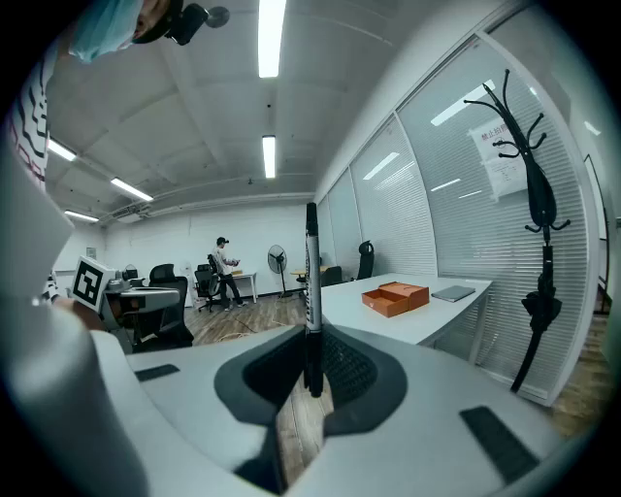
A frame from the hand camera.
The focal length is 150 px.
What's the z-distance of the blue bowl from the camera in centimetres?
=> I can't see the blue bowl here.
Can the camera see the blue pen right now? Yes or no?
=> No
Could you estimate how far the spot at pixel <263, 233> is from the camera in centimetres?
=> 400 cm
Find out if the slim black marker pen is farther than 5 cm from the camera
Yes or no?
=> Yes
